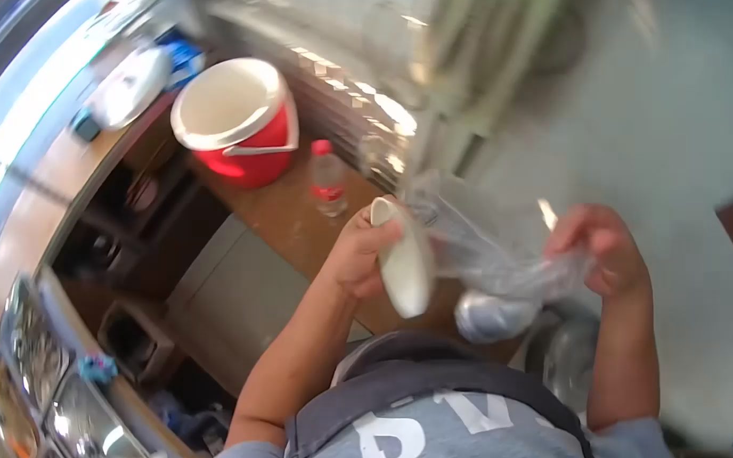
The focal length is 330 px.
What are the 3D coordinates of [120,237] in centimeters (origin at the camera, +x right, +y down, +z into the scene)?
(-84.3, 0.0, 89.6)

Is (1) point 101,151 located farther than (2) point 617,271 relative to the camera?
Yes

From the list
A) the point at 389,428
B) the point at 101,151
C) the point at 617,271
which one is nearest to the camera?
the point at 389,428

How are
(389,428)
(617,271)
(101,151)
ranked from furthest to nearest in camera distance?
(101,151), (617,271), (389,428)

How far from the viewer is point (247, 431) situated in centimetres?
27.5

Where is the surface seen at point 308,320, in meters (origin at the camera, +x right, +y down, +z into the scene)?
(-0.060, 0.095, 0.328)

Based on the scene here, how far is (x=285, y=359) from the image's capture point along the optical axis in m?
0.31

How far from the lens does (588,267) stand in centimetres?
22.2

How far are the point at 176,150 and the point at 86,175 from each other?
34.3 centimetres

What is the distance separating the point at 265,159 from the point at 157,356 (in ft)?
2.31

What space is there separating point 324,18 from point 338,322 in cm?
52.9

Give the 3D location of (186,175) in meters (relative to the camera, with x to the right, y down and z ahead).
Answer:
(-0.631, -0.208, 1.028)

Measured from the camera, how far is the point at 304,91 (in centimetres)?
82.6

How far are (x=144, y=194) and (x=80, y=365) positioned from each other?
68.3 cm

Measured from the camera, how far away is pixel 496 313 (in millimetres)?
559

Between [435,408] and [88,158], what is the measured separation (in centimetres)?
105.5

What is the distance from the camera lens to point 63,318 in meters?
0.51

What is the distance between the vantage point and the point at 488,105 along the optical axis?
0.37 meters

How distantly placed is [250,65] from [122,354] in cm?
93.5

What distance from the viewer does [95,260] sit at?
799mm

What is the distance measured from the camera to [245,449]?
0.743ft
